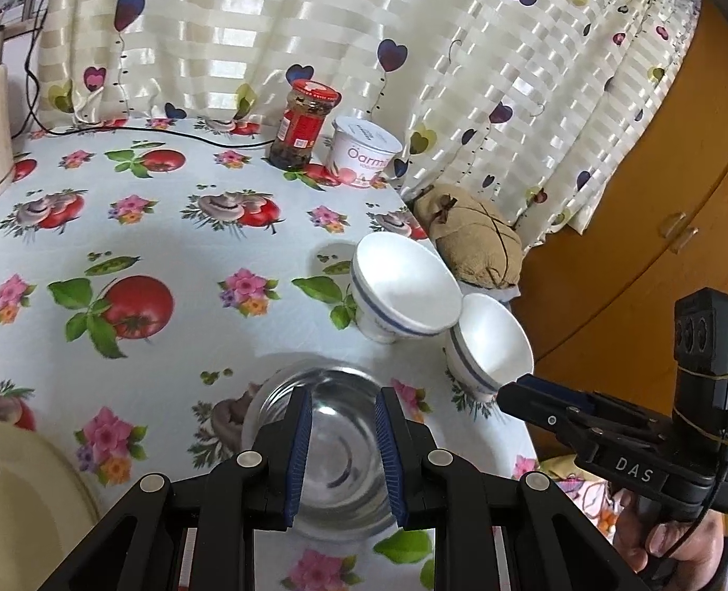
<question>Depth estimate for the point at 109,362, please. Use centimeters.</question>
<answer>Approximately 18.4 cm.</answer>
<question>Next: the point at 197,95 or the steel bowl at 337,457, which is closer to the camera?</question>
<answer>It's the steel bowl at 337,457.</answer>
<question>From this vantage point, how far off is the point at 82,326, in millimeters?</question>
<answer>Roughly 187 mm.</answer>
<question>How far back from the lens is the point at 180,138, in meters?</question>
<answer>0.405 m from the camera.</answer>
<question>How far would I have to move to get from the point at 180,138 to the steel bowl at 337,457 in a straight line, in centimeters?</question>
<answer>About 49.1 cm.</answer>
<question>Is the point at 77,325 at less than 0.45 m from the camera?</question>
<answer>yes</answer>
